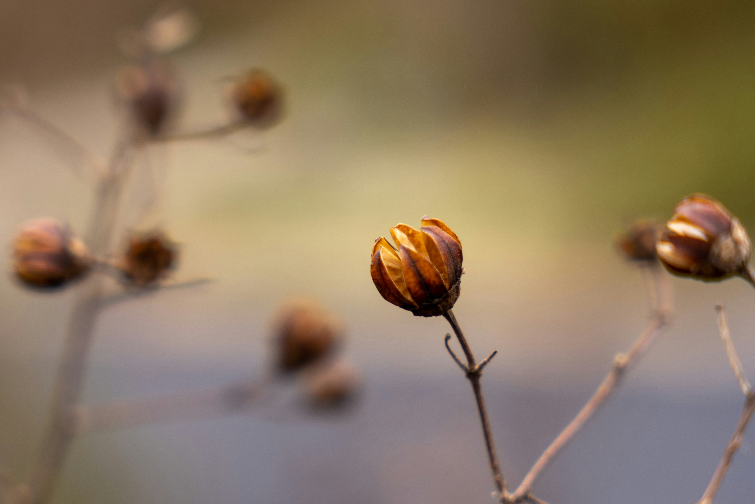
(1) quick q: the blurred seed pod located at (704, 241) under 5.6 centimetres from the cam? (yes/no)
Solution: no
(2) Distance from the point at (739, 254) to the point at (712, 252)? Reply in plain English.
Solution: Roughly 0.3 centimetres in a straight line.
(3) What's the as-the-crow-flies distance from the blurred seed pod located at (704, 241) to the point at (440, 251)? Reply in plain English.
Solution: It's about 3.0 centimetres.
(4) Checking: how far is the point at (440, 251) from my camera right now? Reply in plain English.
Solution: I'd estimate 7.1 centimetres.
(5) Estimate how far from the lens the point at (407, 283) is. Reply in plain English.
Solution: 7.0 centimetres, roughly.
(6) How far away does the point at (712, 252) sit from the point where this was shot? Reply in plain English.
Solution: Maybe 7.6 centimetres.
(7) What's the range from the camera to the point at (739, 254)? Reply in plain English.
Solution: The point at (739, 254) sits about 7.7 centimetres away.
